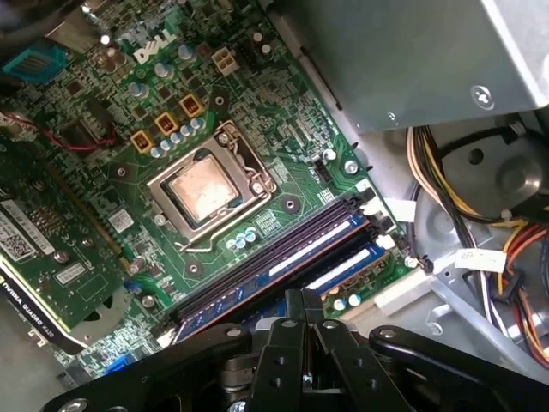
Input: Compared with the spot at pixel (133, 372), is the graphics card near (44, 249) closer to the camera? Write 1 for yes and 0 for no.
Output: 0
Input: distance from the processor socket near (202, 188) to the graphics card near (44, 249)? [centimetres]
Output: I'd say 8.6cm.
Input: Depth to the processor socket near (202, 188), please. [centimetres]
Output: About 20.4cm.
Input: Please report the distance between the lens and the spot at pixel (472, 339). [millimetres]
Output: Close to 242mm.
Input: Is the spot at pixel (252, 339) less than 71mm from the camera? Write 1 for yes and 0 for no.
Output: 0
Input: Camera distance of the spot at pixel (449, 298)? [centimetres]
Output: 19.5cm.
